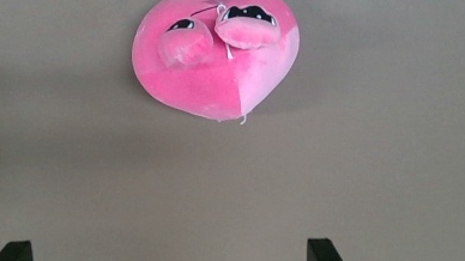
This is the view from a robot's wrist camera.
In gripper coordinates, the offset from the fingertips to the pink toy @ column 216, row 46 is 2.7 cm right, 5.8 cm up and 28.5 cm forward.
